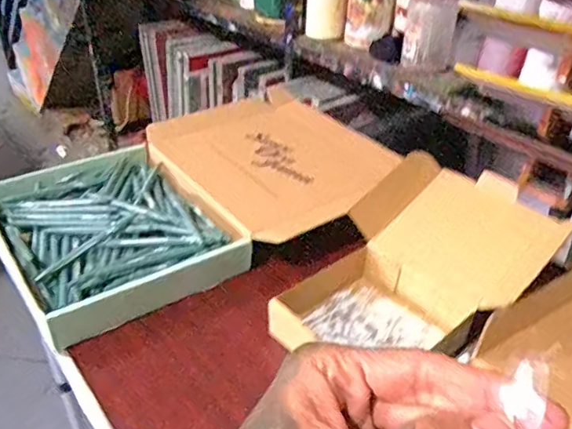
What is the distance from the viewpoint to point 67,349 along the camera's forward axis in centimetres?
55.5

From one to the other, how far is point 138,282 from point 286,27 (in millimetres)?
848

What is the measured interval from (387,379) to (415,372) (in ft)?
0.04

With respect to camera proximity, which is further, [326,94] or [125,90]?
[125,90]

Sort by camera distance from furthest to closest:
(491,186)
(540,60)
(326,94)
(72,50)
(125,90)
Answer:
(125,90) → (72,50) → (326,94) → (540,60) → (491,186)

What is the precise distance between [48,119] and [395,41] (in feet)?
4.87

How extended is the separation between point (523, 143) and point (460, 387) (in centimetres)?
78.1

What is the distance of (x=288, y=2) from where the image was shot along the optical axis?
1.22 metres

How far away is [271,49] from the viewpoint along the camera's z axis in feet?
4.26

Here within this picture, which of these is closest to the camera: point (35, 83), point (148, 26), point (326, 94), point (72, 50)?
point (326, 94)

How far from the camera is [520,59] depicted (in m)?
0.98

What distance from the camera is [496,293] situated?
1.916 ft

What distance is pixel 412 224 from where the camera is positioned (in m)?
0.66

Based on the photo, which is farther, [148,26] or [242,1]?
[148,26]

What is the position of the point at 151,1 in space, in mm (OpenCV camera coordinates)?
(-375, -590, 1491)

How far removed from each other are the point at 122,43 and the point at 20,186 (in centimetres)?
111.5

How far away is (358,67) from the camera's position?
1094 mm

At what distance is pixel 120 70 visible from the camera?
5.973 feet

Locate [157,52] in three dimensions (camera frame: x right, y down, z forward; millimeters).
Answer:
(-384, -483, 1594)

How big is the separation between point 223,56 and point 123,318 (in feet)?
3.15

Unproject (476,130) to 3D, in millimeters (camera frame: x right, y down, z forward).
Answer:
(335, -147, 952)

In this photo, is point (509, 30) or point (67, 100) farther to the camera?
point (67, 100)

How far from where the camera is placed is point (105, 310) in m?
0.58
